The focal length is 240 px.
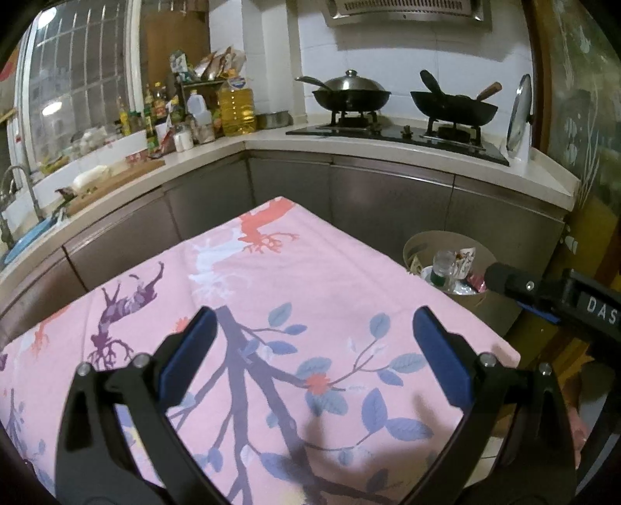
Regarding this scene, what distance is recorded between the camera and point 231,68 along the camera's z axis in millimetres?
945

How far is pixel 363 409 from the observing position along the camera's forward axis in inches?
8.16

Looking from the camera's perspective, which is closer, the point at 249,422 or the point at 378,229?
the point at 249,422

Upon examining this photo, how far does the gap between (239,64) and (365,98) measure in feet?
2.473

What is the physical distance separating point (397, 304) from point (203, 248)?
0.378 meters

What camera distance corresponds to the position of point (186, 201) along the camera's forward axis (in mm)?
725

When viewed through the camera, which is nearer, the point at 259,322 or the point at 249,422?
the point at 249,422

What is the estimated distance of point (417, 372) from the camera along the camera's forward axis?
234 millimetres

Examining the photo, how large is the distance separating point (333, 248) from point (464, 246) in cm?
32.3

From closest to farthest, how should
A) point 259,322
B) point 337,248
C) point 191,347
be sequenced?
point 191,347 → point 259,322 → point 337,248

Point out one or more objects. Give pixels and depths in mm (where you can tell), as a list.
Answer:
- pink cloth (272,311): 318 mm
- pink floral tablecloth (311,280): 365 mm
- counter (217,155): 773 mm
- big oil jug (237,106): 948 mm
- stove (396,133)

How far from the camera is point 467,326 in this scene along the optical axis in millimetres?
267

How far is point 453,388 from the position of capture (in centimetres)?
6.7

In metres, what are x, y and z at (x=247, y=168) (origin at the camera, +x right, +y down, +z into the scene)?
(-0.274, -0.321, 0.922)

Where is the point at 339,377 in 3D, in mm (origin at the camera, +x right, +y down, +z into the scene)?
(28, 147, 240)

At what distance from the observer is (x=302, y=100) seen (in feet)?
3.817

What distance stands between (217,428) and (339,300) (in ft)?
0.767

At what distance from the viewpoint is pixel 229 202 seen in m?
0.897
